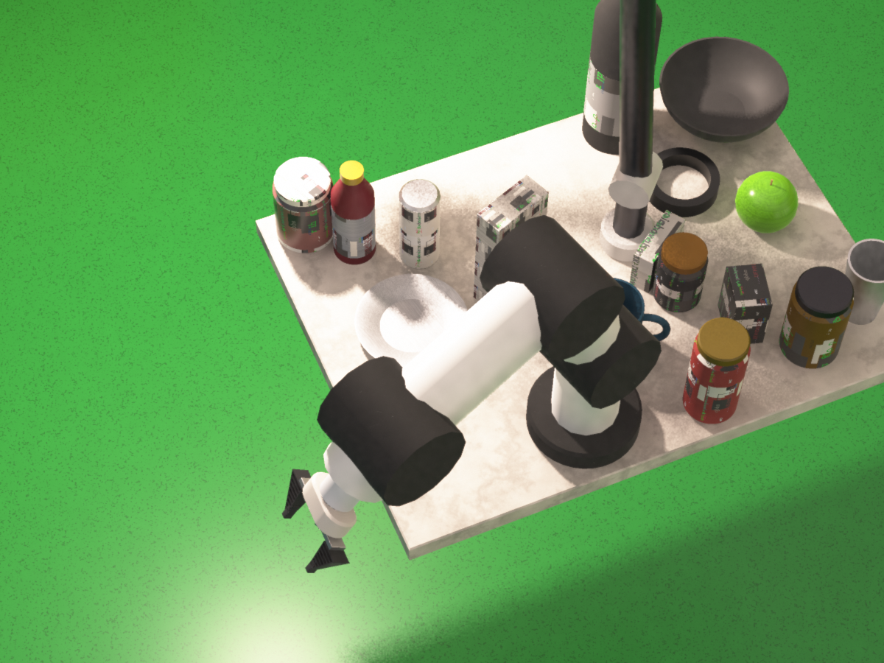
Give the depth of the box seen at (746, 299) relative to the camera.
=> 2.59 meters
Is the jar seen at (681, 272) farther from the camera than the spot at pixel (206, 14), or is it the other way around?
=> The spot at pixel (206, 14)
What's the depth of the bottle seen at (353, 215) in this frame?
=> 2.63 meters
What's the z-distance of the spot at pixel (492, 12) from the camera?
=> 3.98 meters
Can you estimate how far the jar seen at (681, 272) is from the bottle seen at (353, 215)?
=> 0.42 meters
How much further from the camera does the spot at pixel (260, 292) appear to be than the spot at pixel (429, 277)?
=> 0.93 meters
